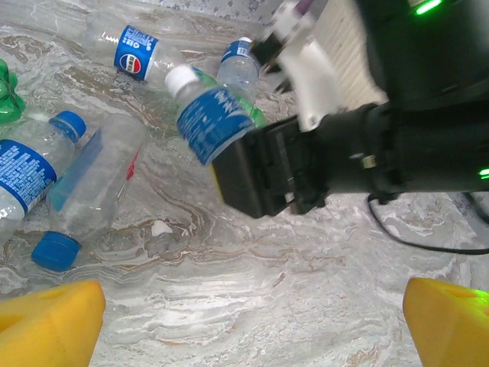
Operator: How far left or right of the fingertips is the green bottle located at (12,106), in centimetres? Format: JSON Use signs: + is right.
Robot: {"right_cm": -22.6}
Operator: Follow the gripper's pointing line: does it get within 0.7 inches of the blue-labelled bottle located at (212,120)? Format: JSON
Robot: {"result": false}
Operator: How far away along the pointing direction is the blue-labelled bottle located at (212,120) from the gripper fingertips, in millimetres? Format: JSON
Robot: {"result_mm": 179}
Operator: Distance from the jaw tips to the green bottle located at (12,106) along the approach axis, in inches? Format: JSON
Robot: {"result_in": 8.3}
